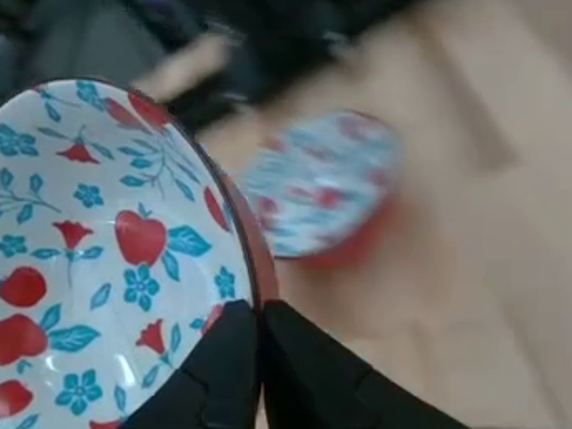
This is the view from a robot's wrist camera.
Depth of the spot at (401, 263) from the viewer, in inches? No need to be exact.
It's 14 inches away.

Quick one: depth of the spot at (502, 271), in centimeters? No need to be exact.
I'd estimate 32 centimeters.

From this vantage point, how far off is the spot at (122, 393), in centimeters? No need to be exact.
The camera is 15 centimeters from the spot at (122, 393).

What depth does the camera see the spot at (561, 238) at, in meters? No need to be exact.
It's 0.32 meters away.

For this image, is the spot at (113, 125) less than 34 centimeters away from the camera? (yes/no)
yes

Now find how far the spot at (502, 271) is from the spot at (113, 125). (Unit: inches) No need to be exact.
Around 10 inches.

